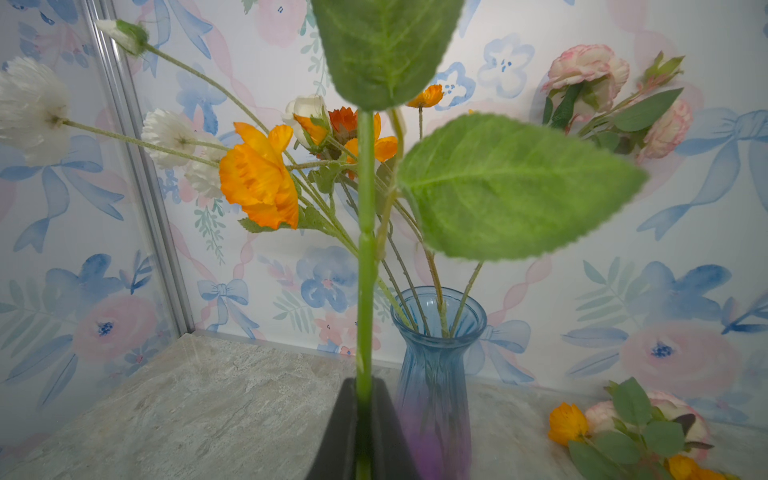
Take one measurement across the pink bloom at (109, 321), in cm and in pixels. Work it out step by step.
Actual size ≈ 11.6 cm
Opposite edges: (100, 302), (125, 353)
Size in the image = √((125 - 100)² + (353 - 302)²) = 57 px
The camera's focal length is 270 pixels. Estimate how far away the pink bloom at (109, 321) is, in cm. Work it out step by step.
Depth = focal length × actual size / size in the image = 270 × 11.6 / 57 = 54.9 cm
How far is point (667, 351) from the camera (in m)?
0.416
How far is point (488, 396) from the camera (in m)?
0.452
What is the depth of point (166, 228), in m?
0.606
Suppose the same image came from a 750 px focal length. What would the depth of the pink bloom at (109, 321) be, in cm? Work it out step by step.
Depth = focal length × actual size / size in the image = 750 × 11.6 / 57 = 152.6 cm
